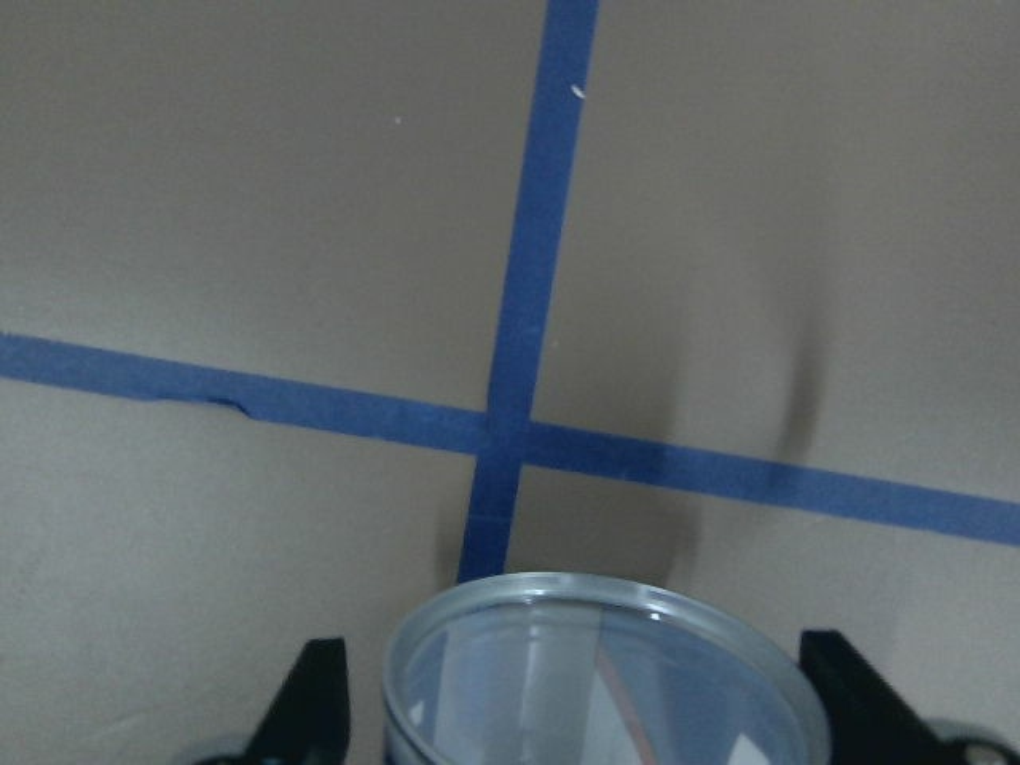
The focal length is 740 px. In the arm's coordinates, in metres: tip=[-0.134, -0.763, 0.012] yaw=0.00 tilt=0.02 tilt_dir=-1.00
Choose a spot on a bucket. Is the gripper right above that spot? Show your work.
Bucket: pixel (518, 668)
Where the gripper would land: (567, 643)
Gap right in the picture ~ -0.011 m
Gap up in the picture ~ -0.005 m
Picture right, in the arm's axes = (cos(yaw), sin(yaw)) = (cos(0.00), sin(0.00)) = (1.000, 0.000)
Picture up, in the arm's axes = (-sin(yaw), cos(yaw)) = (0.000, 1.000)
Move = gap right * picture right + gap up * picture up = -0.011 * (1.000, 0.000) + (-0.005) * (0.000, 1.000) = (-0.011, -0.005) m
Goal = tip + move = (-0.134, -0.763) + (-0.011, -0.005) = (-0.145, -0.768) m
Length of the move = sqrt((-0.011)**2 + (-0.005)**2) = 0.012 m
Lined up (within 0.02 m)? 0.012 < 0.02, so yes
